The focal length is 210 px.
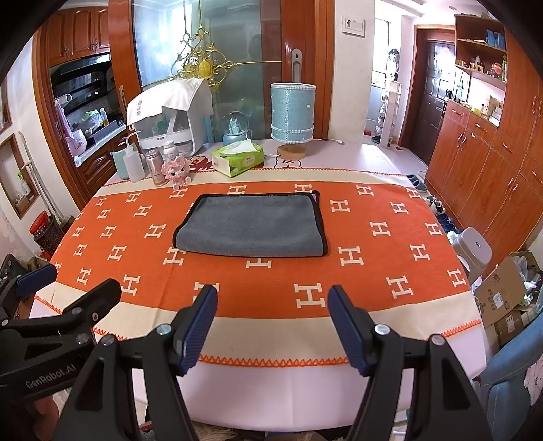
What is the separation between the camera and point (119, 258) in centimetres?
38.2

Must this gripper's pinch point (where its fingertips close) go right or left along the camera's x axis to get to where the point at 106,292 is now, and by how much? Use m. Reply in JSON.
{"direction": "left", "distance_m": 0.109}

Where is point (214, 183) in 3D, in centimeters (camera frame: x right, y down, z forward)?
(-16.4, -14.2, 56.5)

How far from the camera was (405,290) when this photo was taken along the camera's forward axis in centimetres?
31.6

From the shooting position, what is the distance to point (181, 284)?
342 millimetres

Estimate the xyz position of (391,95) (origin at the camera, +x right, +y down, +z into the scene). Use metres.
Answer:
(1.635, -1.892, 2.052)

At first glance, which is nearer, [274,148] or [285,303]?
[285,303]

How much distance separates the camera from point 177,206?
498 millimetres

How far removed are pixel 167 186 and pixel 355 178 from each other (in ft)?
1.86

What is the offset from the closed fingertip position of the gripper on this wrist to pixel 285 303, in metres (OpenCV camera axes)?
(0.020, 0.075, 0.190)

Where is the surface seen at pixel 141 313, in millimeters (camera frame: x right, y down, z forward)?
(-235, 145, 297)

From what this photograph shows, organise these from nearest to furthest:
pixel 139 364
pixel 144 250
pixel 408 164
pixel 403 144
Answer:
pixel 139 364 < pixel 144 250 < pixel 408 164 < pixel 403 144

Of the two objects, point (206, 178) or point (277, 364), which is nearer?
point (277, 364)

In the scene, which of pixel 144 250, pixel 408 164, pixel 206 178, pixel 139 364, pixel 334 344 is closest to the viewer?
pixel 139 364

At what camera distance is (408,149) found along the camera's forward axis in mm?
2568

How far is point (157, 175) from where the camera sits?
21.58 inches

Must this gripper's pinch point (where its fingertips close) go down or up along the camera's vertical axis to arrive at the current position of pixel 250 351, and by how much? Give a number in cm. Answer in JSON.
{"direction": "down", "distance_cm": 13.5}

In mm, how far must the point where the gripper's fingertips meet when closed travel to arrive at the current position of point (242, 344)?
198

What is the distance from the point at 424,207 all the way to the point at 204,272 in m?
0.59

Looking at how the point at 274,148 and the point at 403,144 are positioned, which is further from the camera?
the point at 403,144

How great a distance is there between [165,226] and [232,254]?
20.4cm

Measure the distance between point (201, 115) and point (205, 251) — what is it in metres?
0.58

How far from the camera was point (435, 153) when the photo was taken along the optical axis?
61.41 inches

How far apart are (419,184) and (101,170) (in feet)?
10.03

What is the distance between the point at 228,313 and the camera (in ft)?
1.01

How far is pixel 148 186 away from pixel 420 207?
836mm

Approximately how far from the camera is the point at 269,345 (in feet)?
0.89
